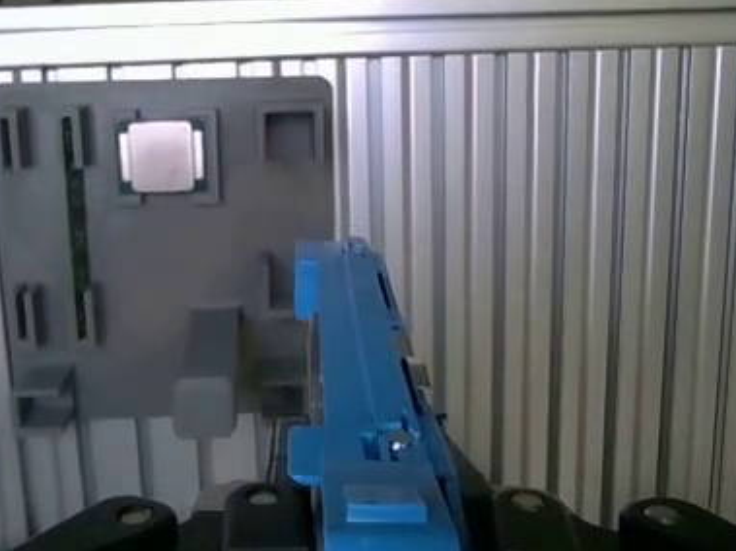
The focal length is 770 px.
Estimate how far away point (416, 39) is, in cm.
47.7
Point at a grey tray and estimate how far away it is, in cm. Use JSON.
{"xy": [160, 276], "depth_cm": 47.8}
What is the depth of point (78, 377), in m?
0.483
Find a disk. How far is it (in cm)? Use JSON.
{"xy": [352, 373], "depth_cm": 15.8}
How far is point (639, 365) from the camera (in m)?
0.519
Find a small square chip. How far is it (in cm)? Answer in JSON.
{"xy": [160, 160], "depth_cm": 45.8}
